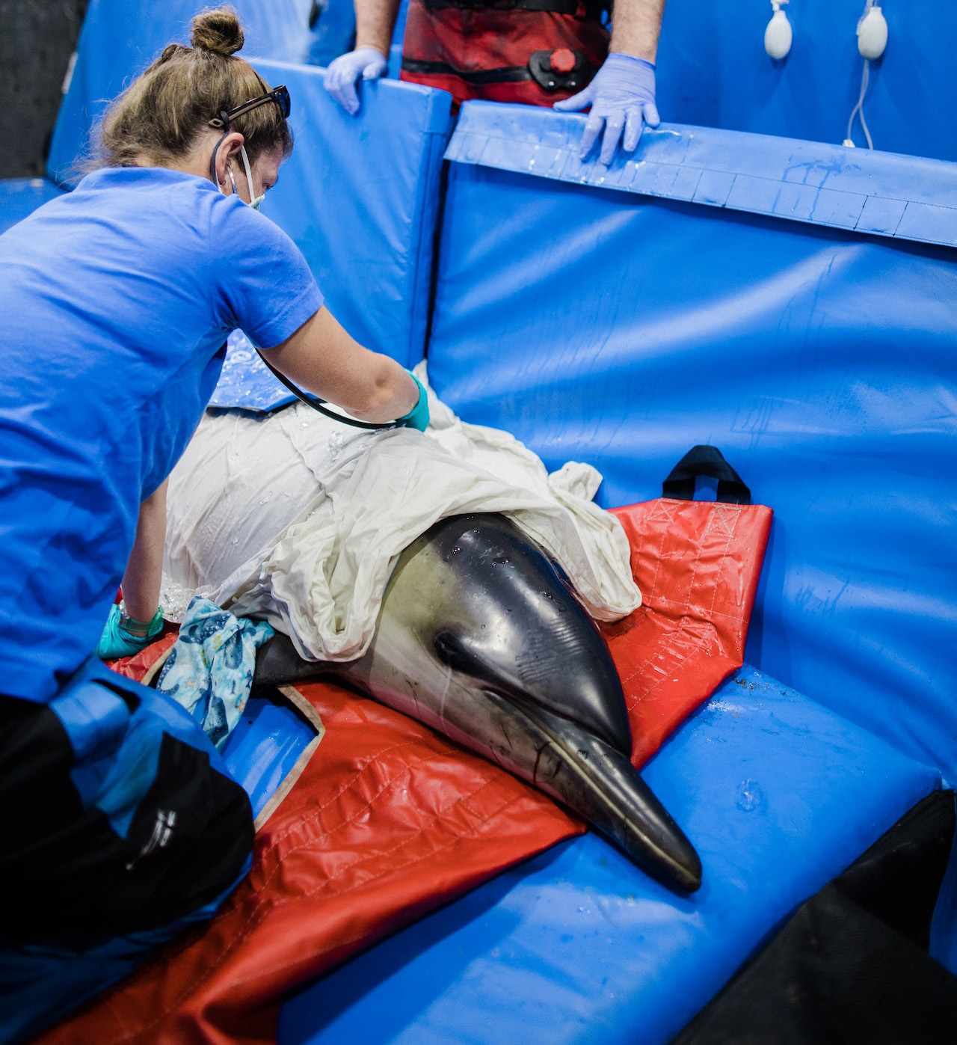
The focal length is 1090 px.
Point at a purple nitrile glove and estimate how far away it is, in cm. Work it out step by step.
Location: (617, 105)
Opposite edges: (583, 159), (639, 58)
Apparent size = sqrt((639 - 583)^2 + (159 - 58)^2) = 115 px
Real size: about 20.5 cm
Distance = focal length * real size / apparent size = 1090 * 20.5 / 115 = 194.3 cm
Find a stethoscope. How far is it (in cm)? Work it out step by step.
Location: (320, 402)
Opposite edges: (253, 346), (393, 428)
Apparent size = sqrt((393 - 253)^2 + (428 - 346)^2) = 162 px
Real size: about 25.5 cm
Distance = focal length * real size / apparent size = 1090 * 25.5 / 162 = 171.6 cm
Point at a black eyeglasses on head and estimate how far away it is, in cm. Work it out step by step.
Location: (252, 105)
Opposite edges: (209, 123), (288, 94)
Apparent size = sqrt((288 - 209)^2 + (123 - 94)^2) = 84 px
Real size: about 11.6 cm
Distance = focal length * real size / apparent size = 1090 * 11.6 / 84 = 150.5 cm
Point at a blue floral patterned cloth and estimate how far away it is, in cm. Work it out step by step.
Location: (213, 666)
Opposite edges: (205, 734), (220, 607)
Apparent size = sqrt((220 - 205)^2 + (734 - 607)^2) = 128 px
Real size: about 19.0 cm
Distance = focal length * real size / apparent size = 1090 * 19.0 / 128 = 161.8 cm
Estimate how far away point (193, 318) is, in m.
1.33
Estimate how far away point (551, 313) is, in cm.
205.8
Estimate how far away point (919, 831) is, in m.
1.45
